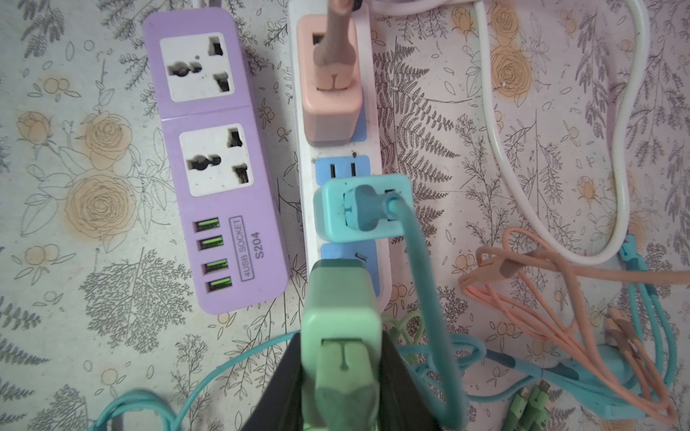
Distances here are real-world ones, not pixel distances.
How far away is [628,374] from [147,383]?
1.106 ft

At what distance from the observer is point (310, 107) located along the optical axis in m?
0.110

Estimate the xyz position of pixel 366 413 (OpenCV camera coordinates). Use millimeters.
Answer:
(7, 53, 67)

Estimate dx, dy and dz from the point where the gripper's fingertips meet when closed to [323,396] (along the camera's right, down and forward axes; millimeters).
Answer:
(-4, -3, -28)

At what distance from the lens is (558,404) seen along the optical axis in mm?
200

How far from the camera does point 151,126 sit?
15.8 cm

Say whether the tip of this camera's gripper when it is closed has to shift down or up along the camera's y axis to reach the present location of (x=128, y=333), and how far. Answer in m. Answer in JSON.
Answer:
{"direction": "down", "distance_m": 0.023}

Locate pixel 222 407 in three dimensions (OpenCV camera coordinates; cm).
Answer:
(-7.8, 12.2, 15.9)

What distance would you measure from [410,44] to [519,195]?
13.8cm

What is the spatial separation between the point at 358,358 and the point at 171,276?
0.143 metres

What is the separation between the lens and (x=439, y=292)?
18.6 cm

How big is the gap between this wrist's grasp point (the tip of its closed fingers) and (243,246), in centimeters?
7.4

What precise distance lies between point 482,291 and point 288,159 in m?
0.174

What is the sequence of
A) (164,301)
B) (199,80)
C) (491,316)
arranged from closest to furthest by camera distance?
1. (199,80)
2. (164,301)
3. (491,316)

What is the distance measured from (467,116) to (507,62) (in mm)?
60

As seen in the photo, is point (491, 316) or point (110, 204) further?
point (491, 316)

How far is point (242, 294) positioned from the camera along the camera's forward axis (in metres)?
0.134

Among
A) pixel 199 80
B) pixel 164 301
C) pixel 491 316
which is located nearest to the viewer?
pixel 199 80

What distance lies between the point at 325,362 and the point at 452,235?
152mm

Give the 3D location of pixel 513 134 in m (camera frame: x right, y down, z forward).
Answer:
(0.144, -0.059, 0.201)

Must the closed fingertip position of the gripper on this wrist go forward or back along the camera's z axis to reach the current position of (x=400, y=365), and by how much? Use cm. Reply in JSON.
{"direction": "back", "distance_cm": 1.9}

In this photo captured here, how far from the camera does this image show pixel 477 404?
0.188m

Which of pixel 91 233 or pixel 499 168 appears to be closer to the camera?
pixel 91 233

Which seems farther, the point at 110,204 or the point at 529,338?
the point at 529,338

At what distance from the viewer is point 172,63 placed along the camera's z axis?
0.133 metres

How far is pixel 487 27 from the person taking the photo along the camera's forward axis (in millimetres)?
196

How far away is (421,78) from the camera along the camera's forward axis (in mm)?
189
